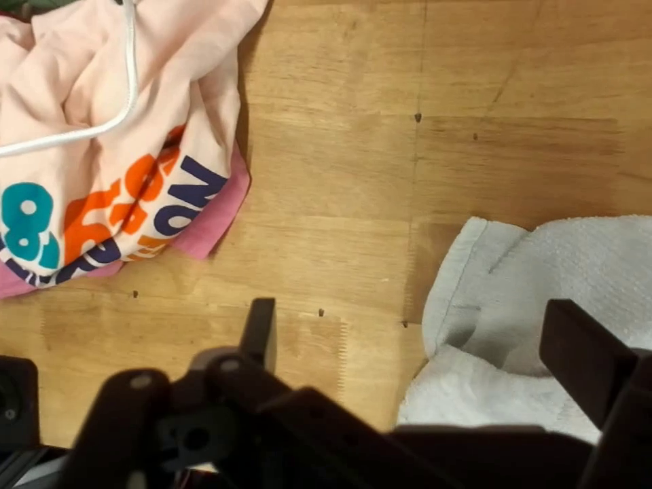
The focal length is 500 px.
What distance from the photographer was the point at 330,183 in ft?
1.24

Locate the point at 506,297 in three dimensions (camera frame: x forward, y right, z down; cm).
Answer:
(33.4, 12.1, 3.6)

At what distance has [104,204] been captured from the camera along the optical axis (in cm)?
34.6

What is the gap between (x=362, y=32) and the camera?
36.2 cm

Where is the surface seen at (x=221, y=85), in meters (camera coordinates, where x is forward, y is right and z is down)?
(0.360, -0.076, -0.116)

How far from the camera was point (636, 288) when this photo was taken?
29.0cm

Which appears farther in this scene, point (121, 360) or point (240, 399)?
point (121, 360)

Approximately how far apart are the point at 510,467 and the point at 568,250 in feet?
0.86

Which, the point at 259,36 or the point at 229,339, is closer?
the point at 259,36

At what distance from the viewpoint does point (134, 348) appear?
1.392 feet

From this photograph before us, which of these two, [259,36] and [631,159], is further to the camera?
[259,36]

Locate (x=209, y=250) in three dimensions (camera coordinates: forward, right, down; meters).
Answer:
(0.389, -0.092, 0.005)

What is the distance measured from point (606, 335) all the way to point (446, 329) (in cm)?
24.0

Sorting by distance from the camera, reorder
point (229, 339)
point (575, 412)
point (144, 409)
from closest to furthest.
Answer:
point (144, 409) < point (575, 412) < point (229, 339)

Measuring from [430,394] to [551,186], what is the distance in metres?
0.17

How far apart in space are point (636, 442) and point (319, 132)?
1.050 feet

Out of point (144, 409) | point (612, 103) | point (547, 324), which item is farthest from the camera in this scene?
point (612, 103)

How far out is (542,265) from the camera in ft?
1.05

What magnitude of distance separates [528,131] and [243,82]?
211 millimetres

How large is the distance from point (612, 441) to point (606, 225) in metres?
0.27

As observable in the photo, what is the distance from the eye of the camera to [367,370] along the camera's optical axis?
391 mm

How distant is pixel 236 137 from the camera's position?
0.39m

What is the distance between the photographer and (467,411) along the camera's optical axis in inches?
12.08
